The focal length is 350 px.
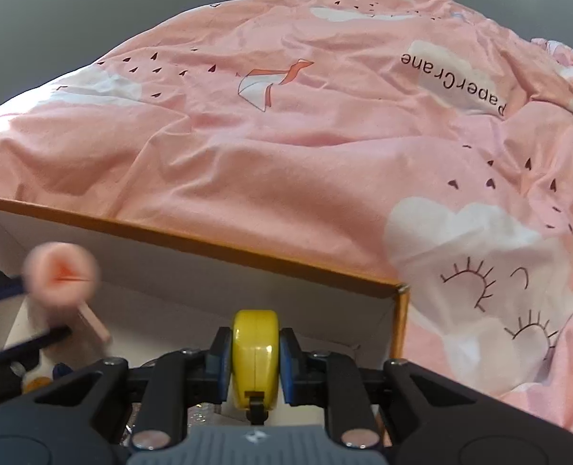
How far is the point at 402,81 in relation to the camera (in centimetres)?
46.3

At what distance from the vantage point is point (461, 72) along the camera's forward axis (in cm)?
44.1

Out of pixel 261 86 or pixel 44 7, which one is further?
pixel 44 7

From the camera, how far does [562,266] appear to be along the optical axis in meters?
0.258

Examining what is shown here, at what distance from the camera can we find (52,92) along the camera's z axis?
36.3 centimetres

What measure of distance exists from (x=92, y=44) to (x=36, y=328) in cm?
139.7

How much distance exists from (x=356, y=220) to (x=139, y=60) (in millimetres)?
439

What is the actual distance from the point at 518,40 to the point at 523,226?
0.739 m

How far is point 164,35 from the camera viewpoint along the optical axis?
0.542 m

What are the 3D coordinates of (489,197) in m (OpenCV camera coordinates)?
(0.180, -0.033, 0.278)

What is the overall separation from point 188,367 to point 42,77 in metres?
1.483

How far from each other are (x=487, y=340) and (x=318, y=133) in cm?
25.8

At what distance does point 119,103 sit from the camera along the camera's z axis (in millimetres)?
349

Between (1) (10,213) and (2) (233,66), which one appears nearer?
(1) (10,213)

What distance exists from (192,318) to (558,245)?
1.072ft

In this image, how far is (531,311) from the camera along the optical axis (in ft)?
0.828

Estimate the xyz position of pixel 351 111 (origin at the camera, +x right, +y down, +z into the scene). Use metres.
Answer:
(0.077, -0.140, 0.392)

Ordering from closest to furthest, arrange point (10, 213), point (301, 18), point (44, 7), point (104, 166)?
point (10, 213) → point (104, 166) → point (301, 18) → point (44, 7)

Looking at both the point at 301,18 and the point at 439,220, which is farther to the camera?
the point at 301,18

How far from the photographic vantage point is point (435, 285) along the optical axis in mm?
260

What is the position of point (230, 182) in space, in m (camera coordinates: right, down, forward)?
(-0.046, -0.042, 0.294)

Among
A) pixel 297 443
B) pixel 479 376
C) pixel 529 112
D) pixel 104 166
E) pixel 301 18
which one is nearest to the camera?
pixel 297 443

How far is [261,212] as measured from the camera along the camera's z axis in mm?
286
